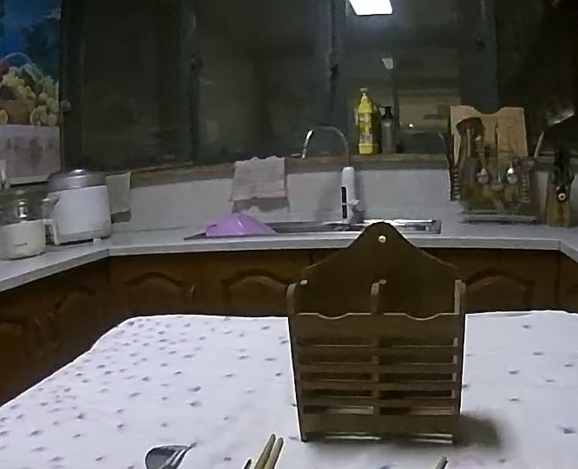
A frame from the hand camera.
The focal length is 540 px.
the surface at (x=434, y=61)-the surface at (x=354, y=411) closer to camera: The surface at (x=354, y=411).
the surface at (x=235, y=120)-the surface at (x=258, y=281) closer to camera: The surface at (x=258, y=281).
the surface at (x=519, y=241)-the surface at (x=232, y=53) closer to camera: The surface at (x=519, y=241).
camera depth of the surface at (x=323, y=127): 2.23 m.
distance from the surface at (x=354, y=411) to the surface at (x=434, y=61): 1.95 m.
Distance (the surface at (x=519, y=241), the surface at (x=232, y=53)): 1.56 m.
